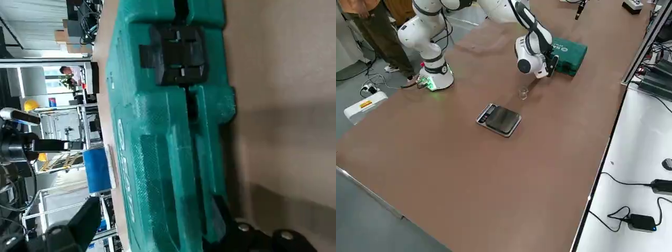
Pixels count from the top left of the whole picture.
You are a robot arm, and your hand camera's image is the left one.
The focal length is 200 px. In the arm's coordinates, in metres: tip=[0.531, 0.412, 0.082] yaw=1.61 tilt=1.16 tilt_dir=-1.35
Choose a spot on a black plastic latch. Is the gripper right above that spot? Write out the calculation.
Black plastic latch: at (180, 55)
Where the gripper would land: (195, 187)
Gap right in the picture ≈ -0.022 m
Gap up in the picture ≈ 0.105 m
Picture right, in the arm's axes = (cos(yaw), sin(yaw)) = (cos(1.61), sin(1.61)) = (-0.039, 0.999)
Picture up, in the arm's axes = (-sin(yaw), cos(yaw)) = (-0.999, -0.039)
Move = gap right × picture right + gap up × picture up = -0.022 × (-0.039, 0.999) + 0.105 × (-0.999, -0.039) = (-0.104, -0.026) m
Goal = tip + move = (0.531, 0.412) + (-0.104, -0.026) = (0.427, 0.386) m
Length of the move = √((-0.104)² + (-0.026)²) = 0.107 m
Lined up (within 0.02 m)? 0.107 ≥ 0.02, so no
